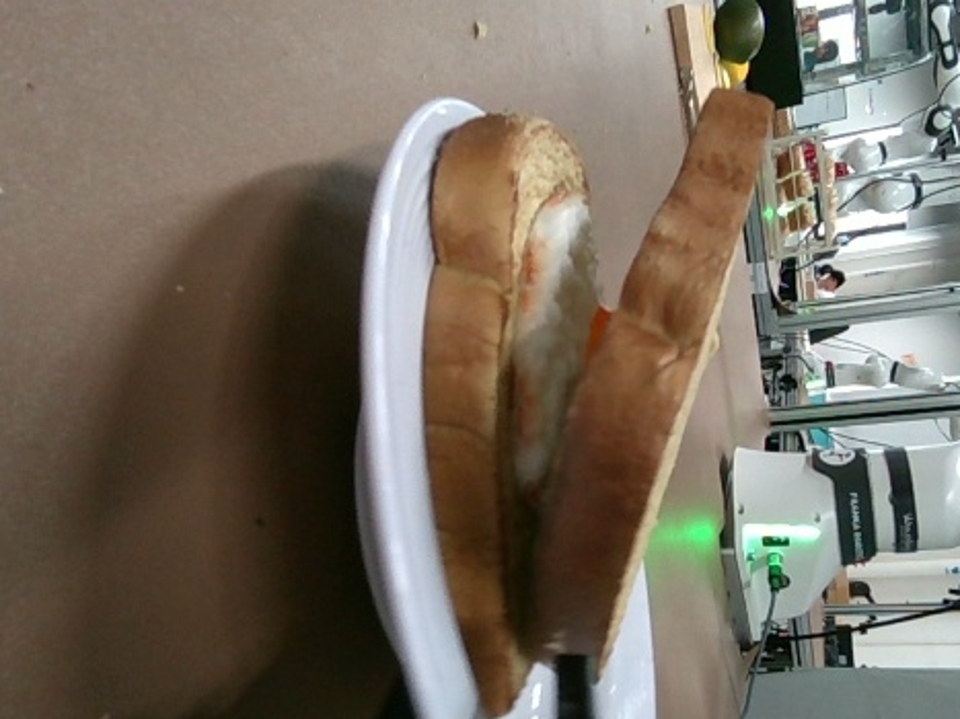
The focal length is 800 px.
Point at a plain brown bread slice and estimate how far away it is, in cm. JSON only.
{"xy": [640, 376], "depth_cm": 13.7}
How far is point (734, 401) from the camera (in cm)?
102.6
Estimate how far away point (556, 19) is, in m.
0.415
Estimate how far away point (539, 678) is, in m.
0.213
